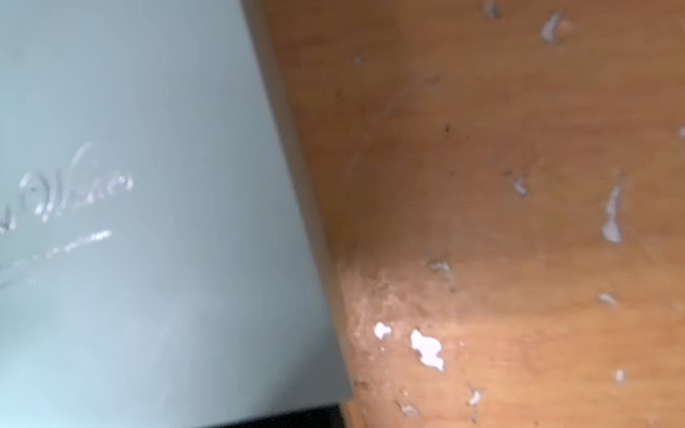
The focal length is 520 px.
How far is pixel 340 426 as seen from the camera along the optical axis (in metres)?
0.096

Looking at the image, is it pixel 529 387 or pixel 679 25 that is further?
pixel 529 387

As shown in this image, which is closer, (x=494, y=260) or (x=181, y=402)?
(x=181, y=402)

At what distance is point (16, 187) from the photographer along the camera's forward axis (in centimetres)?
7.8

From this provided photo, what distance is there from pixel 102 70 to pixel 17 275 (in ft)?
0.123

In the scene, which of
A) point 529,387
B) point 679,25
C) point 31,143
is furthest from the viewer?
point 529,387

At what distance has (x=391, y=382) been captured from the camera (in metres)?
0.134

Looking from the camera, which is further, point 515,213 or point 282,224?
point 515,213

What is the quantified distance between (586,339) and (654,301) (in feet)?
0.047

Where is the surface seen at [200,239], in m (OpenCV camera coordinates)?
(-0.023, 0.004, 0.082)

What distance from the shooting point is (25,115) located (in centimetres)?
7.5

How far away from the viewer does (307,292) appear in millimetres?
86

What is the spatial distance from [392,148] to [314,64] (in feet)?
0.075

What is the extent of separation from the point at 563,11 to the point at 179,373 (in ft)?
0.306

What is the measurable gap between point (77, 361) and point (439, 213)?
0.265 ft

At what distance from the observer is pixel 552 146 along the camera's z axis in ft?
0.395

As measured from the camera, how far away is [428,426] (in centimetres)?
13.8

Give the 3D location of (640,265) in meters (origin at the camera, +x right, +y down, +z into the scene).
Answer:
(0.059, 0.011, 0.129)

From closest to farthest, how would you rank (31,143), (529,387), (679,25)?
(31,143)
(679,25)
(529,387)

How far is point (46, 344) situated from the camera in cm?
8.5

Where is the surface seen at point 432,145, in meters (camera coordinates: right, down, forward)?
(0.017, -0.012, 0.118)

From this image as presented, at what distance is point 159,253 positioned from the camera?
83 mm

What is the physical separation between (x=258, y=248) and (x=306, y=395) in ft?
0.088
